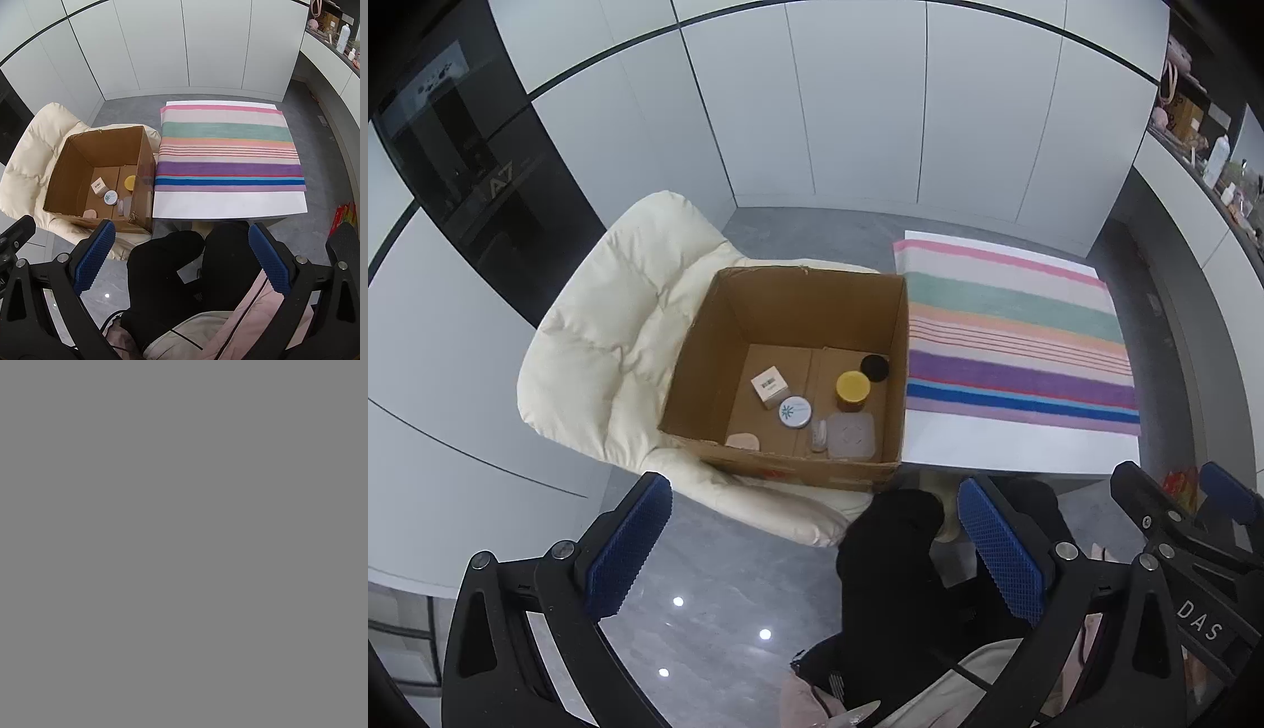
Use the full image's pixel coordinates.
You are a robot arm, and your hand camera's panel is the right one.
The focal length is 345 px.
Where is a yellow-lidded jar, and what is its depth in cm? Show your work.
Location: (852, 386)
Endpoints: (852, 370), (852, 411)
Apparent span = 411 - 370 = 41 px
Physical span ≈ 7.0 cm
Distance = focal length * physical span / apparent span = 345 * 7.0 / 41 = 58.9 cm
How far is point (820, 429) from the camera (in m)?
0.578
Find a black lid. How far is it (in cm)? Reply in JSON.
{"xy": [875, 369], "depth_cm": 64.4}
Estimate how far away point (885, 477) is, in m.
0.436
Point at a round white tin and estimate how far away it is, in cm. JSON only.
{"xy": [795, 412], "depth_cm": 60.4}
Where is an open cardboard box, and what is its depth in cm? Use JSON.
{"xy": [703, 357], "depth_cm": 51.6}
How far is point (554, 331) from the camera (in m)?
0.432
